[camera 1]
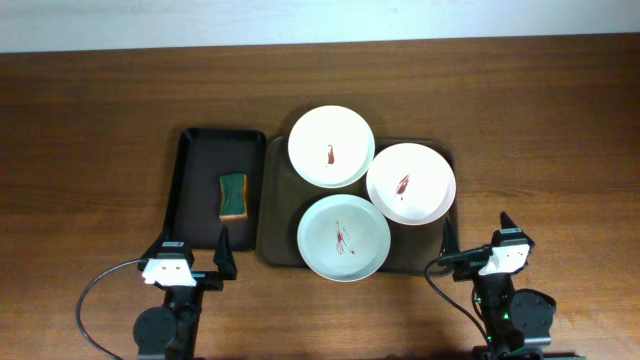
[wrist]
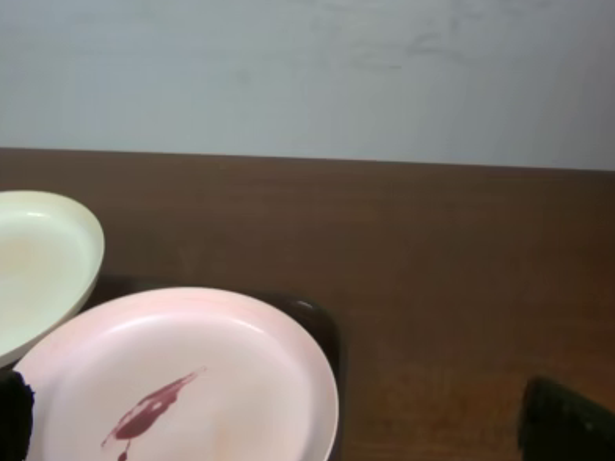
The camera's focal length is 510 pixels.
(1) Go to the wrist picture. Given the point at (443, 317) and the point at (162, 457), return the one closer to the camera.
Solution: The point at (162, 457)
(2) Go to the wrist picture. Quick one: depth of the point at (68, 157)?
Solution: 23.8in
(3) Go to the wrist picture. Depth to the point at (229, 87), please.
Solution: 23.0in
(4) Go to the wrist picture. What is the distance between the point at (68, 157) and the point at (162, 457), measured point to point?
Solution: 17.8in
